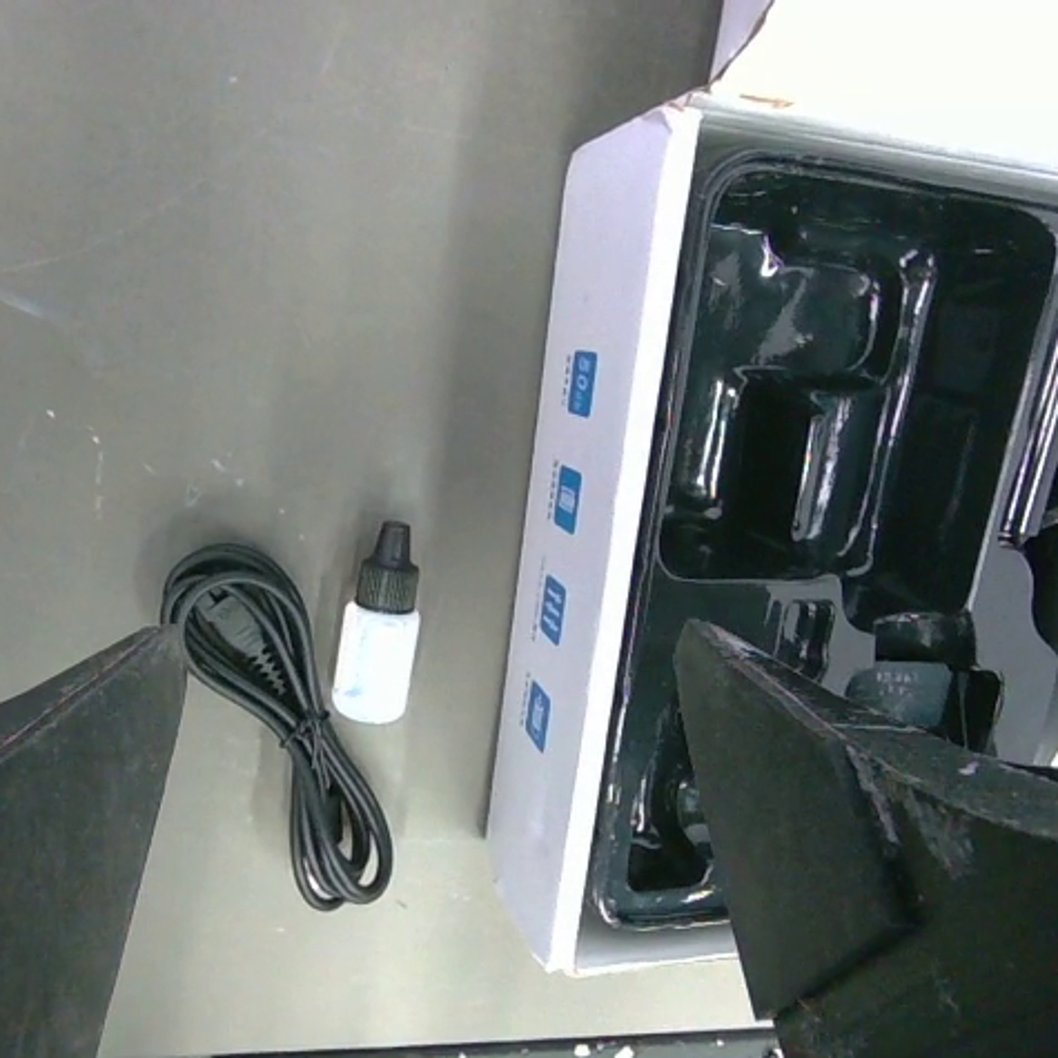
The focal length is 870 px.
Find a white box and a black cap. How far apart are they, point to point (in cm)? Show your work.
White box: at (996, 94), depth ≈ 18.6 cm
Black cap: at (388, 584), depth ≈ 23.1 cm
Gap across the image ≈ 17.2 cm
Depth gap = 23.1 - 18.6 = 4.5 cm
Distance = √(gap across the image² + depth gap²) = √(17.2² + 4.5²) = 17.8 cm
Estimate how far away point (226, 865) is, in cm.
25.6
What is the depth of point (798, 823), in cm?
9.9
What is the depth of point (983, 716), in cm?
24.7
